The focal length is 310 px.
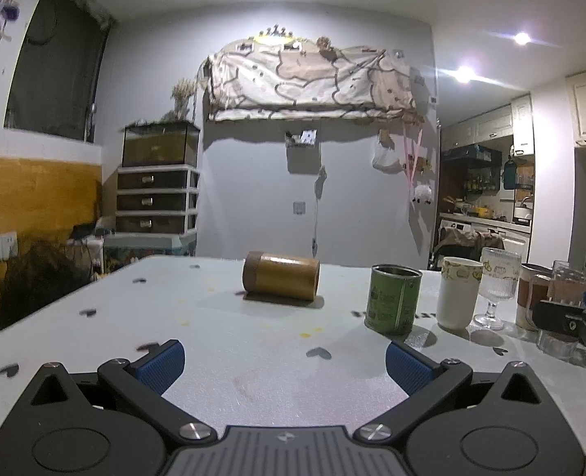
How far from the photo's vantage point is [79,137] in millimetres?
1202

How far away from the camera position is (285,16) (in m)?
1.242

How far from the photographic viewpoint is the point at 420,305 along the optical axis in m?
0.504

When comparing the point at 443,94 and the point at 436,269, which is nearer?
the point at 436,269

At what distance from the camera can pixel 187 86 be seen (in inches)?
46.64

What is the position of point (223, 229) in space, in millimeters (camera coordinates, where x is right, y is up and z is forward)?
(-314, 42, 1373)

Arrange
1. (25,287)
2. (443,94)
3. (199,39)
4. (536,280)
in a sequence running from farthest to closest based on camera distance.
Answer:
(443,94), (199,39), (25,287), (536,280)

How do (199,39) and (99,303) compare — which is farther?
(199,39)

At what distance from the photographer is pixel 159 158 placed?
1145 millimetres

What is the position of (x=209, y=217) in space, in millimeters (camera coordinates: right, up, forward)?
(-382, 100, 1365)

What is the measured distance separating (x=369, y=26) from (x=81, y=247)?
166.8 centimetres

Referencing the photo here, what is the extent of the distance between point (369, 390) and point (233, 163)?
1234 mm

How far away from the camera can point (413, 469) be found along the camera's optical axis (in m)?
0.044

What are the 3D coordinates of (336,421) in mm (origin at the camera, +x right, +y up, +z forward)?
(36, -142, 207)

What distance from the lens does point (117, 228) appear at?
1.134 metres

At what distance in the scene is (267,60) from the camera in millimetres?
1256

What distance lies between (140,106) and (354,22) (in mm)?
1144

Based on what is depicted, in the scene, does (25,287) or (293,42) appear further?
(293,42)

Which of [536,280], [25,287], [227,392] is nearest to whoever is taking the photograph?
[227,392]

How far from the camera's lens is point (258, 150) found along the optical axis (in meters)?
1.331

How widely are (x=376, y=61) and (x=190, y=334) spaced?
1433 mm

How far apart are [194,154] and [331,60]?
0.767m

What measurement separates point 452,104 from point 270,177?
84.75 inches
